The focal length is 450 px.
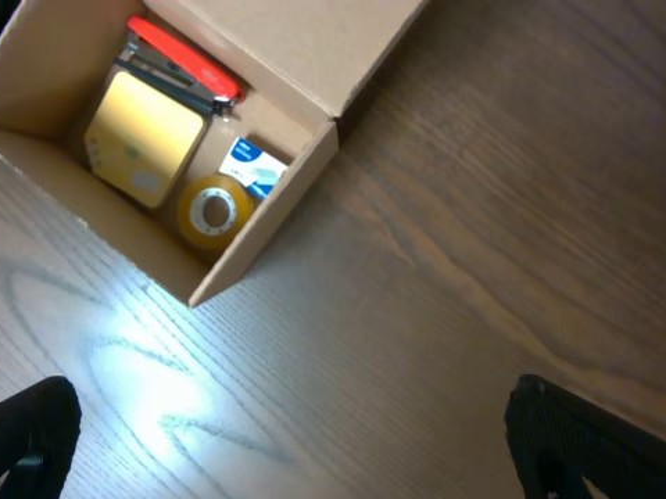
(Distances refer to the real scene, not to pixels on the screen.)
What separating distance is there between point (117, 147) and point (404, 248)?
232 millimetres

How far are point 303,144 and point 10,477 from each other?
28.9 cm

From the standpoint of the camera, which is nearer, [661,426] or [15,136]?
[15,136]

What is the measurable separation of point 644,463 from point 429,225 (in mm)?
281

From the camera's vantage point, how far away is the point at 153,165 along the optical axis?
1.083ft

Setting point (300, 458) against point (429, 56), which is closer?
point (429, 56)

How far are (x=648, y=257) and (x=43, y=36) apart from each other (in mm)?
433

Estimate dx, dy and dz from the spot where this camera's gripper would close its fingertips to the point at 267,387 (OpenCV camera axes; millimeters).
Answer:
(-43, 75, 260)

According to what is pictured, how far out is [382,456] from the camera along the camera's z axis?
1.164 feet

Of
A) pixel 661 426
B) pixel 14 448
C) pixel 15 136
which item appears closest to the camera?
pixel 14 448

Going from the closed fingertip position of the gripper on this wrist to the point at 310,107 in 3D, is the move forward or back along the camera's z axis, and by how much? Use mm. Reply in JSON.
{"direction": "forward", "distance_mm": 162}

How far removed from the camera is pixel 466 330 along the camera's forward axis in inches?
13.62

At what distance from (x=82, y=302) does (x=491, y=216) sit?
1.086 feet

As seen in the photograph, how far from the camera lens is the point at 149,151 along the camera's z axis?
1.081ft

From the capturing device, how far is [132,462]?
36.3 cm

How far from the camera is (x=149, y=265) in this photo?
0.864 feet

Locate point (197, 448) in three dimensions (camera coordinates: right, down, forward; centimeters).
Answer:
(-11.1, 16.4, 36.0)

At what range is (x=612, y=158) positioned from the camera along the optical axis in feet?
1.10

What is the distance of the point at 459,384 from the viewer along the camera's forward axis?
1.144 ft

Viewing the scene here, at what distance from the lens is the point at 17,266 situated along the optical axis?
1.169 ft

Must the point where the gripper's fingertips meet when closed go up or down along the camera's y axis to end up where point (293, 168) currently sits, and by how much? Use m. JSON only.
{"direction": "up", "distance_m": 0.078}

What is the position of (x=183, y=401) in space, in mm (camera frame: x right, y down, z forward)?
(-122, 125, 358)

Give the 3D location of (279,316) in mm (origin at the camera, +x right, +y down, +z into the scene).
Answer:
(-42, 53, 351)

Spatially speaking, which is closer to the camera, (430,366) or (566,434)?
(566,434)

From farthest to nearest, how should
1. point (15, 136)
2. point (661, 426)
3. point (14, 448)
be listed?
point (661, 426), point (15, 136), point (14, 448)

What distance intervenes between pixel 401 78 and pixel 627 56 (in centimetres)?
15.2

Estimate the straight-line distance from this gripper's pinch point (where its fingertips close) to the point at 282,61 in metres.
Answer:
0.20
